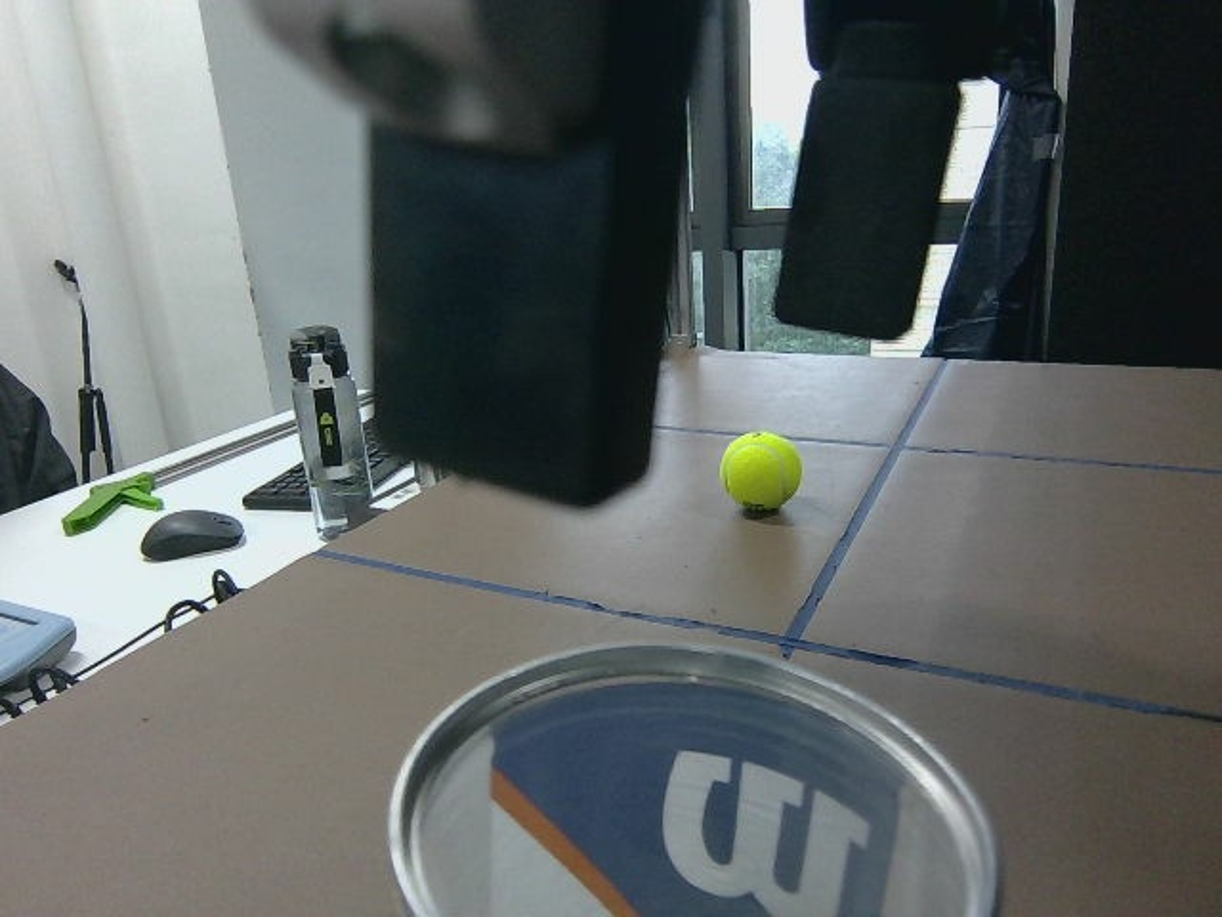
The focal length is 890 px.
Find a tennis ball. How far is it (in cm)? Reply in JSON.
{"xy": [760, 463], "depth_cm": 72.8}
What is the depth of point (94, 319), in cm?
242.3
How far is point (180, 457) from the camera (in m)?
1.312
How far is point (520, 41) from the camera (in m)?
0.100
